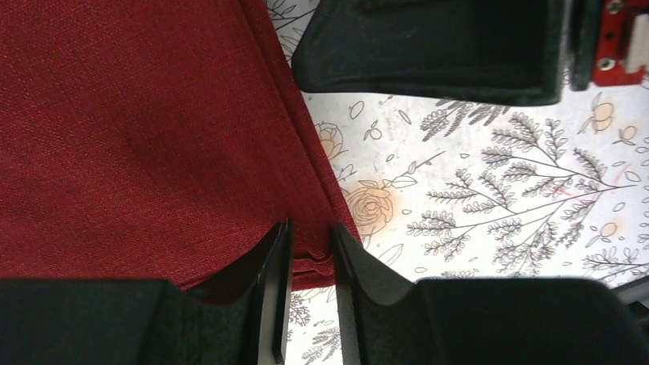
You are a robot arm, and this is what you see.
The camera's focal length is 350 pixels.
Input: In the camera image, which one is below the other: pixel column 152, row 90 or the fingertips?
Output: The fingertips.
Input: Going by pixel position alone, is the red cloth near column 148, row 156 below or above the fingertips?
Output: Above.
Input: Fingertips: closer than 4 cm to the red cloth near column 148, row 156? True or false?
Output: False.
